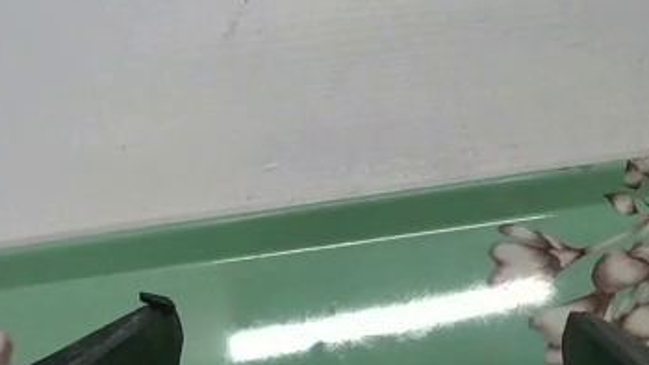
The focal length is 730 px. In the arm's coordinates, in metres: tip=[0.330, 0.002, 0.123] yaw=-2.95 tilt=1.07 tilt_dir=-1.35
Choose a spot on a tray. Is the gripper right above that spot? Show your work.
Tray: pixel (371, 336)
Spot straight below the gripper: (392, 347)
Error right in the image ≈ -0.007 m
Error up in the image ≈ 0.003 m
Image right, in the arm's axes = (cos(yaw), sin(yaw)) = (cos(-2.95), sin(-2.95)) = (-0.982, -0.190)
Image up, in the arm's axes = (-sin(yaw), cos(yaw)) = (0.190, -0.982)
Move = error right × image right + error up × image up = -0.007 × (-0.982, -0.190) + 0.003 × (0.190, -0.982) = (0.007, -0.002) m
Goal = tip + move = (0.330, 0.002) + (0.007, -0.002) = (0.337, 0.000) m
Length of the move = √(0.007² + (-0.002)²) = 0.007 m
Lined up (within 0.02 m)? 0.007 < 0.02, so yes
